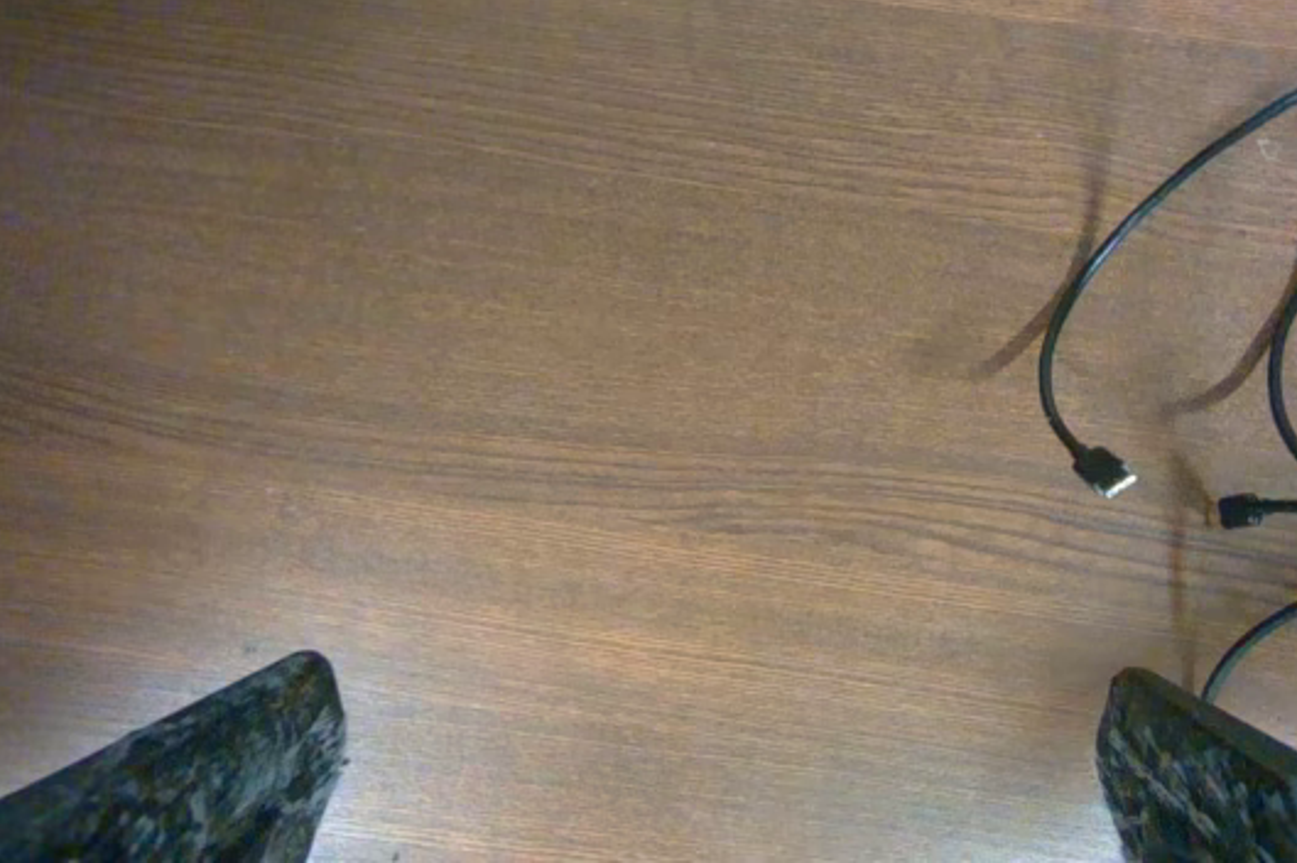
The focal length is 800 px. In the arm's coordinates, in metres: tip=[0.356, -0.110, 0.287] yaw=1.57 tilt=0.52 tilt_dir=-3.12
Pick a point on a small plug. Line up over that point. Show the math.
Small plug: pixel (1104, 471)
Going straight down, the gripper lands at: (742, 533)
Error right in the picture ≈ 0.176 m
Error up in the picture ≈ 0.031 m
Picture right, in the arm's axes = (cos(yaw), sin(yaw)) = (cos(1.57), sin(1.57)) = (0.001, 1.000)
Picture up, in the arm's axes = (-sin(yaw), cos(yaw)) = (-1.000, 0.001)
Move = error right × picture right + error up × picture up = 0.176 × (0.001, 1.000) + 0.031 × (-1.000, 0.001) = (-0.031, 0.176) m
Target = tip + move = (0.356, -0.110) + (-0.031, 0.176) = (0.325, 0.066) m
Distance to move = √((-0.031)² + 0.176²) = 0.179 m
Lined up already (within 0.02 m)? 0.179 ≥ 0.02, so no
